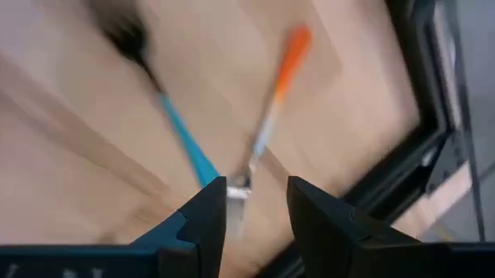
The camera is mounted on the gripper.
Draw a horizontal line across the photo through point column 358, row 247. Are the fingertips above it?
Yes.
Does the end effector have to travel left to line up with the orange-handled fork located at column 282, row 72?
no
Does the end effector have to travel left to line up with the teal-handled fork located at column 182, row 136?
yes
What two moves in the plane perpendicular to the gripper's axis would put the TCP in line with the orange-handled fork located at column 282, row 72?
Go 2.1 cm right and 3.7 cm up.
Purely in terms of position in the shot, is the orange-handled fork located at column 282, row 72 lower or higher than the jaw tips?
The orange-handled fork located at column 282, row 72 is higher in the shot.
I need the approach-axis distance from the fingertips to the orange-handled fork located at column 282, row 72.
Something like 10.4 cm.
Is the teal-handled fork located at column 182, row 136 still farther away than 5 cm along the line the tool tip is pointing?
yes
